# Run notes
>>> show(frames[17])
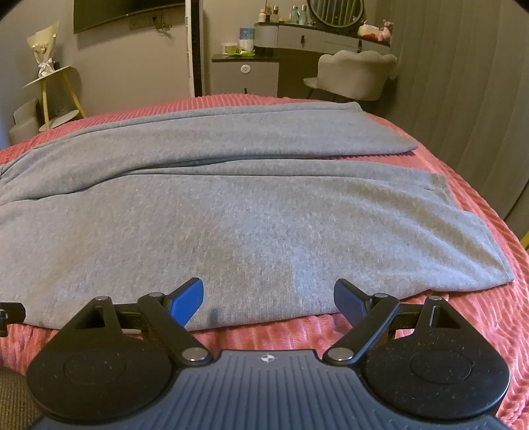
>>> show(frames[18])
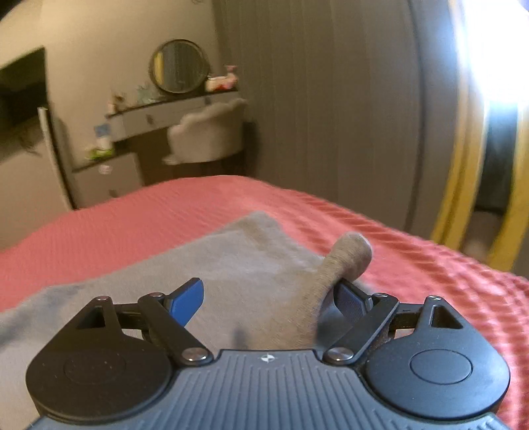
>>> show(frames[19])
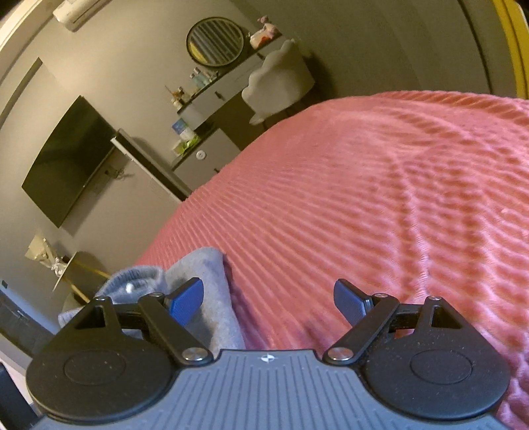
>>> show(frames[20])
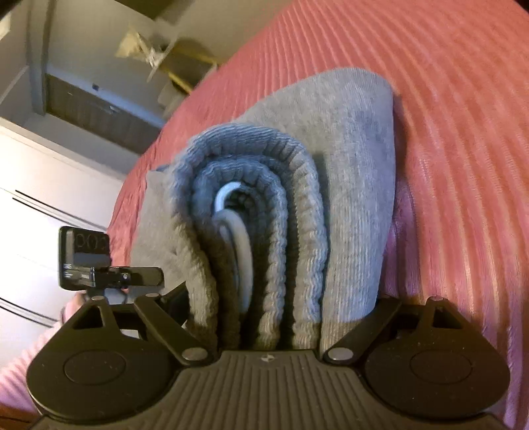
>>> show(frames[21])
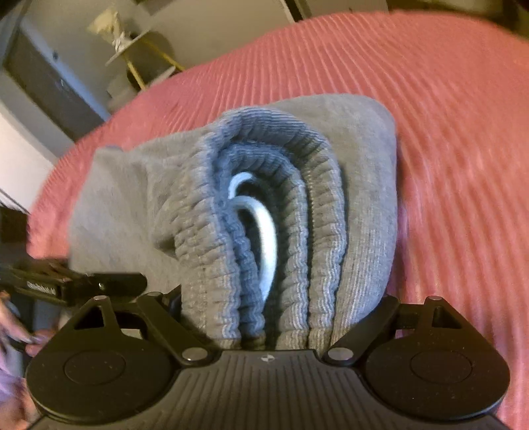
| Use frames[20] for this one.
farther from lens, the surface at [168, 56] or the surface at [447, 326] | the surface at [168, 56] |
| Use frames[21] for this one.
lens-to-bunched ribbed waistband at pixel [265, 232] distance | 10 cm |
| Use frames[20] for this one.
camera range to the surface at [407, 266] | 11 cm |
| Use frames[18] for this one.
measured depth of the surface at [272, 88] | 120 cm |
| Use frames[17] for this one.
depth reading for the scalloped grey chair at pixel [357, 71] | 107 cm |
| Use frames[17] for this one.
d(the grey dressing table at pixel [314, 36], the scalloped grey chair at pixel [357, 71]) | 36 cm |
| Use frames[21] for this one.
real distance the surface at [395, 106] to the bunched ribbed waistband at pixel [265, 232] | 19 cm |
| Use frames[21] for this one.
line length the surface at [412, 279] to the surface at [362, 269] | 7 cm |
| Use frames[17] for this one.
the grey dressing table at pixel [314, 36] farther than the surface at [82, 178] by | 80 cm |
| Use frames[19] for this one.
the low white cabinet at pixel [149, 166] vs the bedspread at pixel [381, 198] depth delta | 126 cm |
